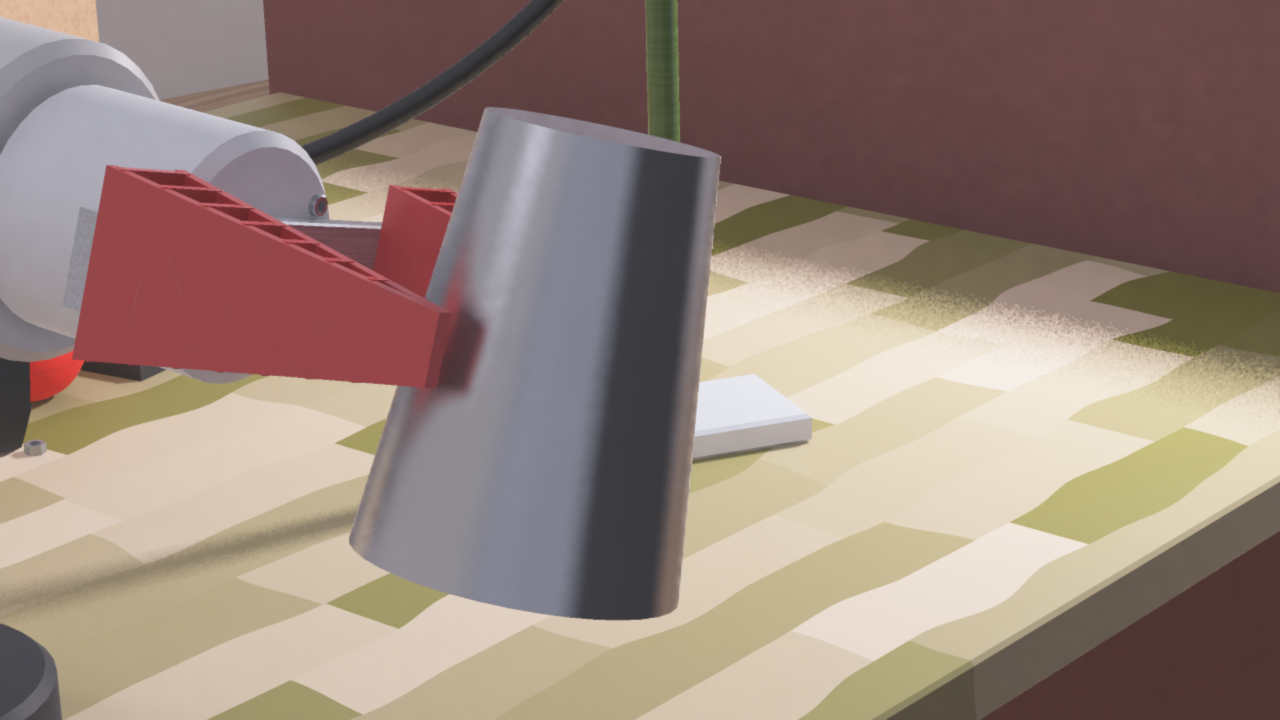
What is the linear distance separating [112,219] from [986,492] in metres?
0.822

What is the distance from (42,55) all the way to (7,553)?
2.305ft

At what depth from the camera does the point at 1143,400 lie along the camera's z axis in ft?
4.652

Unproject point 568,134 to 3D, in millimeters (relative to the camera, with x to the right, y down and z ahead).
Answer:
(-13, -42, 514)

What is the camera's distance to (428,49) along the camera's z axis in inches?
78.26

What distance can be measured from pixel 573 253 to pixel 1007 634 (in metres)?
0.675

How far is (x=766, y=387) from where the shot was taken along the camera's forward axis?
55.37 inches

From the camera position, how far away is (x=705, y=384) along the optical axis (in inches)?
55.62

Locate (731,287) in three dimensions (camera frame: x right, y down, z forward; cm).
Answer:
(5.4, -4.2, 161.6)

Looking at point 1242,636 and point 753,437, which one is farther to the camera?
point 1242,636

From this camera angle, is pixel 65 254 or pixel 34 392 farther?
pixel 34 392

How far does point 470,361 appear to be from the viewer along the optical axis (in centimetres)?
51.9

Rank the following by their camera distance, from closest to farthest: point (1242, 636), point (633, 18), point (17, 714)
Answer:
point (17, 714), point (1242, 636), point (633, 18)

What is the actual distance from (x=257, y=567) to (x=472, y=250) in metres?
0.741

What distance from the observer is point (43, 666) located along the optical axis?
106.6 centimetres

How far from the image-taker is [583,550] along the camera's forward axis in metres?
0.518

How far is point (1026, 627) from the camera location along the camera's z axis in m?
1.161
